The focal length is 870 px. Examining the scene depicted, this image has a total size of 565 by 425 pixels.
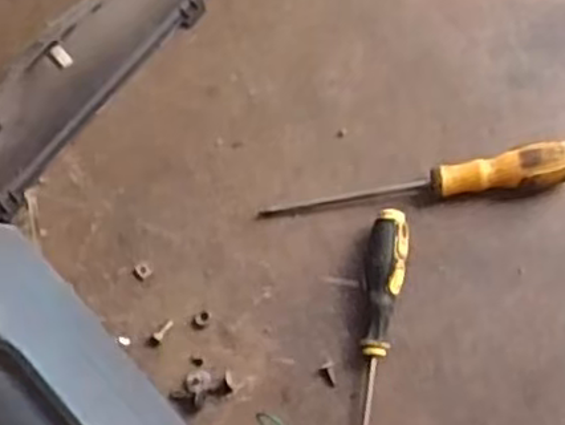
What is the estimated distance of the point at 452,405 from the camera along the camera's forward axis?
637 millimetres

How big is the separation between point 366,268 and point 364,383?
8.6 cm

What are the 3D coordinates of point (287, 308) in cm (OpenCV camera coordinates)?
(0.4, 7.4, 66.6)

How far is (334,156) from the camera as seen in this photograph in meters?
0.705

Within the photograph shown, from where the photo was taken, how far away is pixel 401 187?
693mm

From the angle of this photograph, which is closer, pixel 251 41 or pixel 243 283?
pixel 243 283

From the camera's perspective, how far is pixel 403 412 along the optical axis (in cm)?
63.4

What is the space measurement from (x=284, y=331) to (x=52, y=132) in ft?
0.770

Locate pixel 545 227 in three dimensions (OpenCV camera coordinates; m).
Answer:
(0.209, 0.012, 0.683)

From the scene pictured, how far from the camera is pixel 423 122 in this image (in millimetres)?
719

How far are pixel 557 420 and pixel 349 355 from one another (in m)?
0.164

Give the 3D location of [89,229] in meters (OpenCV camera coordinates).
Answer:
(-0.149, 0.014, 0.692)

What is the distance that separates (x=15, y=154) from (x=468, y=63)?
371mm

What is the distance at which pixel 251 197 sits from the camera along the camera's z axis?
0.696m

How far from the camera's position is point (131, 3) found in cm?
67.6

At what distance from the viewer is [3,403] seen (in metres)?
0.309

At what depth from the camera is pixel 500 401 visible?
2.084 feet

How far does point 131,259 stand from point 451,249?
250mm

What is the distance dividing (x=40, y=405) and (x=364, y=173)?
431mm
